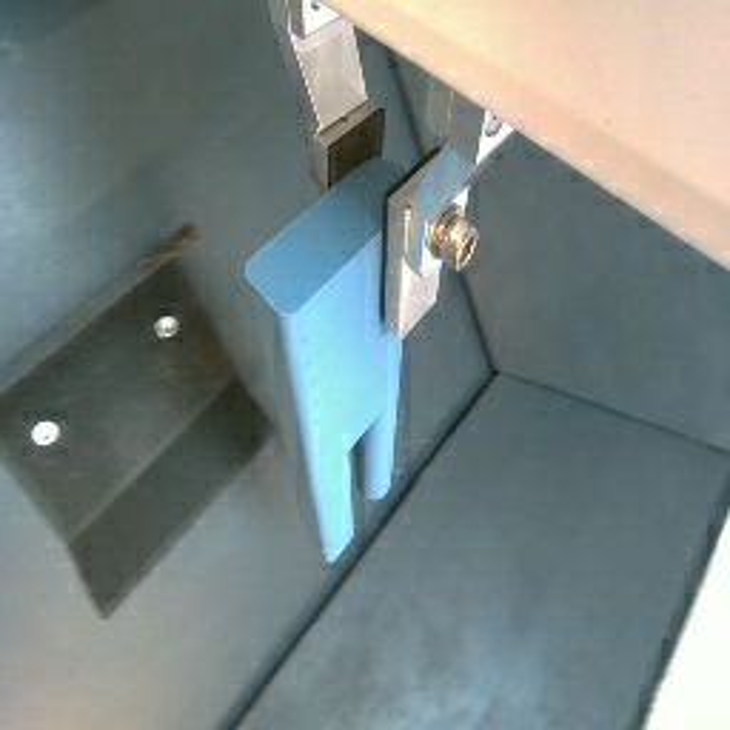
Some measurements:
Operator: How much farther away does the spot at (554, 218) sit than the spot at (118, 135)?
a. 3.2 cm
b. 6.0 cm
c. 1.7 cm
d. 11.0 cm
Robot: d
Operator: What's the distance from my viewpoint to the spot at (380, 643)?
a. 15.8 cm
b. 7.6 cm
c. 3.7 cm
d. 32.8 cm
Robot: d
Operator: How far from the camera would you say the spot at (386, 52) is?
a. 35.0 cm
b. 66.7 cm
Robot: a
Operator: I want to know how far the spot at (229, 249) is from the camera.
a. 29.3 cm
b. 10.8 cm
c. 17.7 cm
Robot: a
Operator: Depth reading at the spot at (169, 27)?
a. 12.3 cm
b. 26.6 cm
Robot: b
